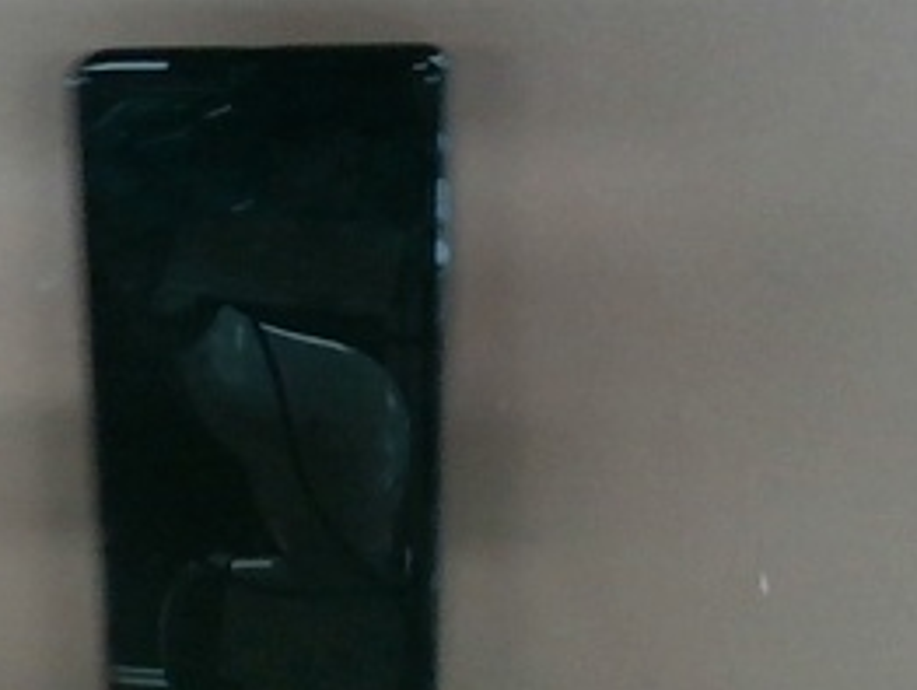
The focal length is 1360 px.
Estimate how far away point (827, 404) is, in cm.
27.7
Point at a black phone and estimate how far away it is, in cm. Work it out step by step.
Position in the image: (267, 187)
Edge pixels: (95, 414), (438, 408)
Span in pixels = sqrt((438 - 95)^2 + (414 - 408)^2) = 343 px
True span: about 6.8 cm
Distance from the camera = focal length * true span / span in pixels = 1360 * 6.8 / 343 = 27.0 cm
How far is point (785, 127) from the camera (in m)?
0.261
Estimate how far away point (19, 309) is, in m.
0.275
